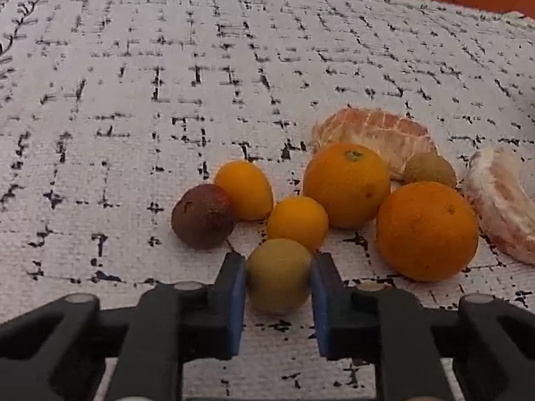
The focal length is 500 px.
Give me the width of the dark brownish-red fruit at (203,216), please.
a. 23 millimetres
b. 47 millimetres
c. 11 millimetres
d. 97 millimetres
a.
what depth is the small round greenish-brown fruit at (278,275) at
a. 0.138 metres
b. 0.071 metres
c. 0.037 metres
a.
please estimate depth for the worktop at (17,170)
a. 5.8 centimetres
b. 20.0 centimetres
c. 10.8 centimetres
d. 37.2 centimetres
b.
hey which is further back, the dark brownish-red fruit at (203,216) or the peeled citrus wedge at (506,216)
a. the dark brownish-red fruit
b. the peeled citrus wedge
b.
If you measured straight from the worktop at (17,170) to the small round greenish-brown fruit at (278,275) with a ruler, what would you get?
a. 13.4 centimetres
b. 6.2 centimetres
a.
